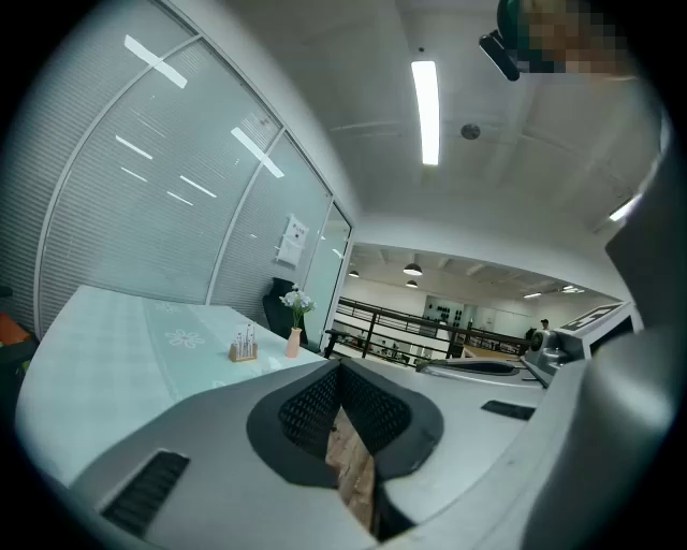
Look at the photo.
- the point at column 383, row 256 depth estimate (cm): 421.5
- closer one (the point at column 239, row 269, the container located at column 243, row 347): container located at column 243, row 347
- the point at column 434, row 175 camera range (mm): 2404
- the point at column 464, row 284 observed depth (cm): 343.1
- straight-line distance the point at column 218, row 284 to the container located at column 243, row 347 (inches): 29.6
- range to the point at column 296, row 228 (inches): 65.7
